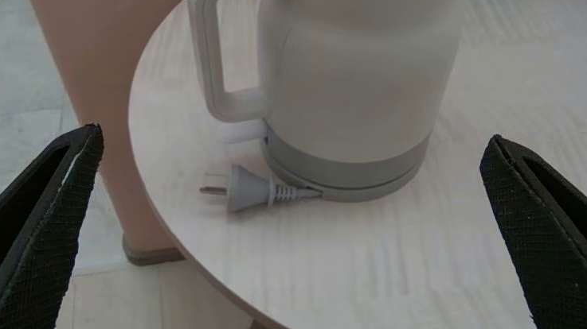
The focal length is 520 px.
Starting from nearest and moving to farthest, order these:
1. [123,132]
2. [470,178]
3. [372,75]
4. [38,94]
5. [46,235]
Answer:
[46,235]
[372,75]
[470,178]
[123,132]
[38,94]

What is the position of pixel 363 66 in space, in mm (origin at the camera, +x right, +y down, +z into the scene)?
(42, -60, 324)

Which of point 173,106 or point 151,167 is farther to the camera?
point 173,106

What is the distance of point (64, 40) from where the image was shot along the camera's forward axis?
0.76 meters

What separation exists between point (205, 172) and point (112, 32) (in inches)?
17.35

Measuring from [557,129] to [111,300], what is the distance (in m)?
1.04

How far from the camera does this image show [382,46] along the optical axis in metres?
0.32

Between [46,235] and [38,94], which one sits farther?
[38,94]

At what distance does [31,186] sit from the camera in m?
0.10

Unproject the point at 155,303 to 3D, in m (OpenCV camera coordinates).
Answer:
(-0.326, 0.330, 1.196)

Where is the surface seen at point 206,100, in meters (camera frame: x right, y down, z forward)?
(-0.061, -0.045, 0.360)

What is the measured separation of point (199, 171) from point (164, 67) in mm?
147

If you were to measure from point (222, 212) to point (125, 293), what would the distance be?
918mm

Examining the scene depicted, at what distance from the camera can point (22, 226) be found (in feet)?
0.30

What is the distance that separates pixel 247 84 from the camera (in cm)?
50.4

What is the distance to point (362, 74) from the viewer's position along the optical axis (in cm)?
32.7

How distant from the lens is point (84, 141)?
113 mm

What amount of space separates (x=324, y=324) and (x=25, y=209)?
0.928 ft

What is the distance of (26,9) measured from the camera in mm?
1975

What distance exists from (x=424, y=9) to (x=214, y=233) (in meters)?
0.22

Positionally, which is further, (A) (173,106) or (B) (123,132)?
(B) (123,132)

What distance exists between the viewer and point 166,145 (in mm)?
450

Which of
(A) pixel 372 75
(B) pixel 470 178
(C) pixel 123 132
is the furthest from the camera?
(C) pixel 123 132
